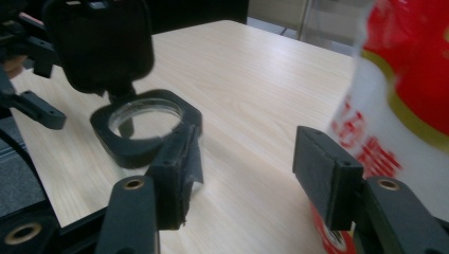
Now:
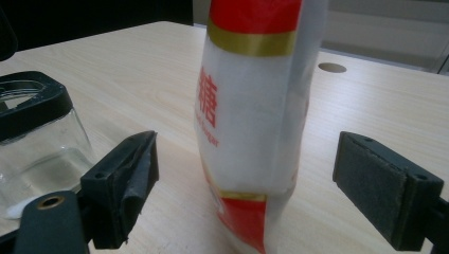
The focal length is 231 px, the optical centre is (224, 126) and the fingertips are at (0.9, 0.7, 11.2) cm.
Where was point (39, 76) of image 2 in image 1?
[172, 96]
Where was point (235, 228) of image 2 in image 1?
out of view
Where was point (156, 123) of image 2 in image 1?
[243, 137]
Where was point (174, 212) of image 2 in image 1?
[278, 233]
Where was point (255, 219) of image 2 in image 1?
out of view
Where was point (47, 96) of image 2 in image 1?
[191, 122]
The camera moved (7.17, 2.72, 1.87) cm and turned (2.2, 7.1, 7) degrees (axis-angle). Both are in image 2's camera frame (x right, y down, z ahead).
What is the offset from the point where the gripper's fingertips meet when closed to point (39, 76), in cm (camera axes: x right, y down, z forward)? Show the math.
Same point in image 1: (172, 96)
Lens distortion: small
With the camera's turn undone = (172, 96) rotated by (-2.2, -7.1, -7) degrees = (138, 113)
Parallax in x = 138 - 39 = 99 px
Pixels from centre = 138 - 224 = -86 px
Depth = (focal length * move right - pixels from centre * move ahead) / parallax = (231 * 7.17 - (-86) * 1.87) / 99 = (1656.27 - (-160.82)) / 99 = 1817.09 / 99 = 18.4 cm
Right of the camera: about -14.9 cm
Down from the camera: about -4.0 cm
Offset = (right, down, depth) - fingertips = (-14.9, -4.0, 18.4) - (0.9, 0.7, 11.2) = (-15.8, -4.7, 7.2) cm
Between the fingers? no
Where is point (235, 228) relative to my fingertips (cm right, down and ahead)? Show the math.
Same point in image 1: out of view, so can't triangulate
Depth: about 13.8 cm
Right of the camera = (x - centre x) * depth / focal length = (235 - 224) * 13.8 / 231 = 0.7 cm
Down from the camera = (y - centre y) * depth / focal length = (228 - 126) * 13.8 / 231 = 6.1 cm
Offset = (right, down, depth) - fingertips = (0.7, 6.1, 13.8) - (0.9, 0.7, 11.2) = (-0.2, 5.4, 2.6) cm
Between the fingers? no
